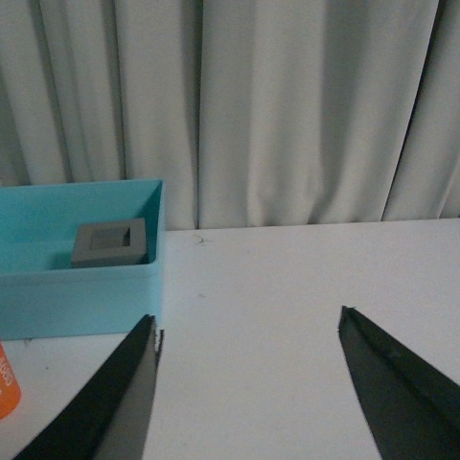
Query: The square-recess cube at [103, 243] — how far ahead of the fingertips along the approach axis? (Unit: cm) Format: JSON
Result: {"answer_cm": 33.9}
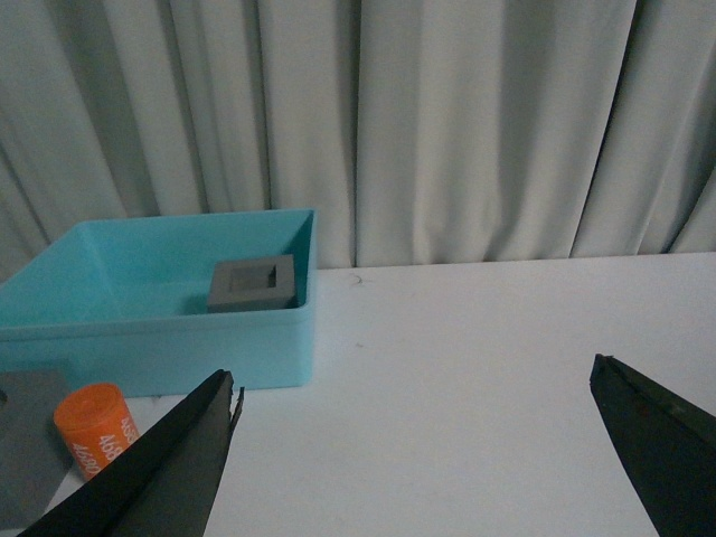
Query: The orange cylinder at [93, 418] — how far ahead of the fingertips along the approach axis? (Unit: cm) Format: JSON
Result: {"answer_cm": 15.2}
